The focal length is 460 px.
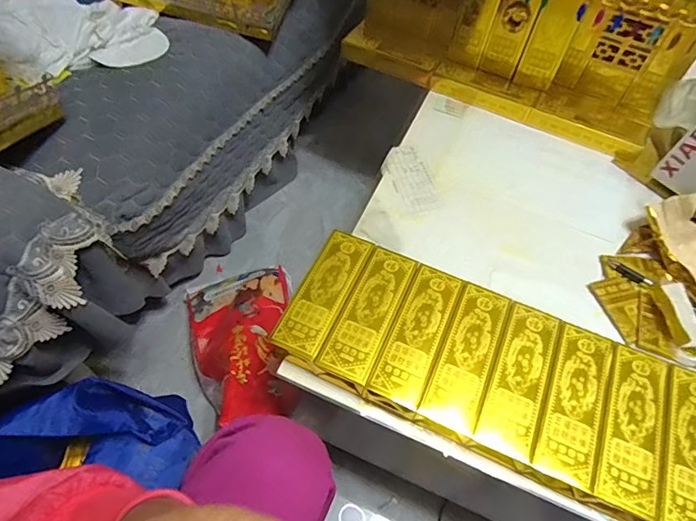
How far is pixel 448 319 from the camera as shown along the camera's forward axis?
58.3 cm

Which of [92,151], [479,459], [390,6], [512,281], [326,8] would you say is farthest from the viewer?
[326,8]

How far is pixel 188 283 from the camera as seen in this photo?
106.5 centimetres

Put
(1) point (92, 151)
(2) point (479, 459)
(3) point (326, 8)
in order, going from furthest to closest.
(3) point (326, 8)
(1) point (92, 151)
(2) point (479, 459)

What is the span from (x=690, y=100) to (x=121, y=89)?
895 millimetres

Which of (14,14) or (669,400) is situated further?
(14,14)

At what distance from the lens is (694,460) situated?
0.495 metres

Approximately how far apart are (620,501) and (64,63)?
1037mm

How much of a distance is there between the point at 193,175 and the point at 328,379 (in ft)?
1.659

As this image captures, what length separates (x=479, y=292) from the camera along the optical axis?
0.606 meters

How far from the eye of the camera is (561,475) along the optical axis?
1.595ft

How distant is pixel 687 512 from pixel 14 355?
2.592 feet

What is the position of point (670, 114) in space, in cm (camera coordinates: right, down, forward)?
(47.9, -21.7, 70.4)

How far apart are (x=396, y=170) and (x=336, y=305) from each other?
11.40 inches

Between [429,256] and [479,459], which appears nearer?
[479,459]

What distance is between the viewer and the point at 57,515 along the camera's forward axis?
0.227 m

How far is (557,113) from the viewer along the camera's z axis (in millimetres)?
816

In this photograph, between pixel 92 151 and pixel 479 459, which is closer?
pixel 479 459

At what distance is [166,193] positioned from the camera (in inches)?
31.39

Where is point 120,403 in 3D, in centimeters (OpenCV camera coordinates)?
(-37.7, 23.8, 74.1)

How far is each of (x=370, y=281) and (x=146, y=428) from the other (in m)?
0.464

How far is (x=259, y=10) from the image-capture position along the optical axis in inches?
34.61

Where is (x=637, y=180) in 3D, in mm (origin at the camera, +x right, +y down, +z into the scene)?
(490, -135, 798)
